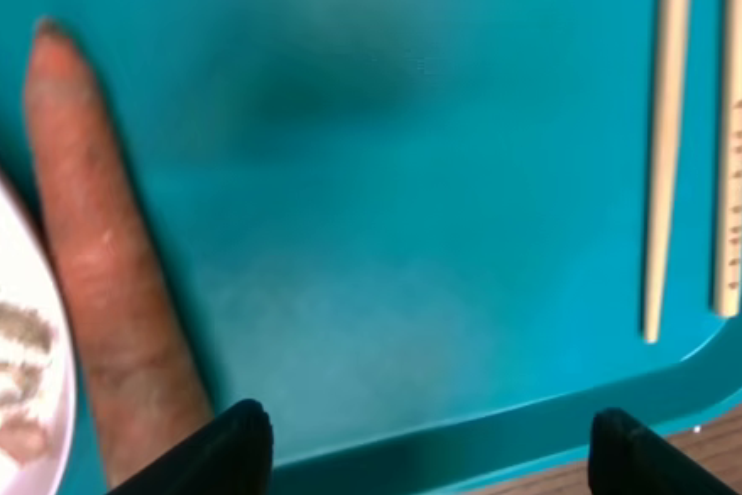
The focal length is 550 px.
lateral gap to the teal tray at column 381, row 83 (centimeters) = left by 1.3
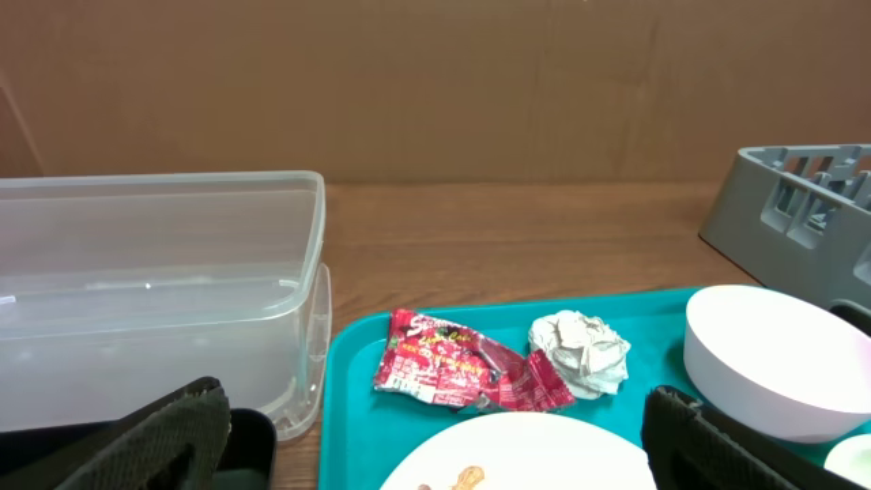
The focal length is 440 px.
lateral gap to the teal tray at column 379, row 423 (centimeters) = left by 3.7
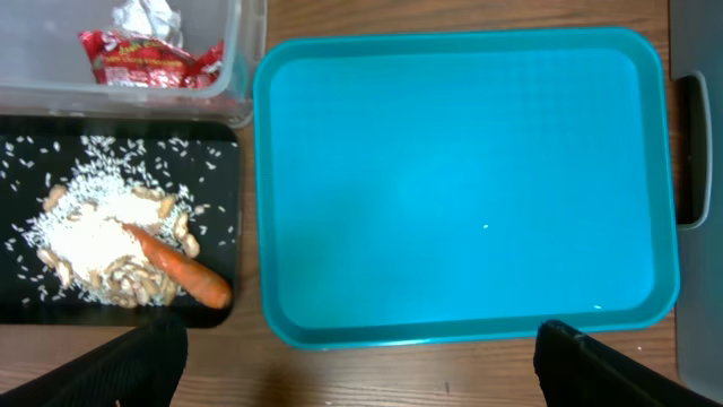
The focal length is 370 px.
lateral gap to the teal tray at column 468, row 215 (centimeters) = right by 10.7
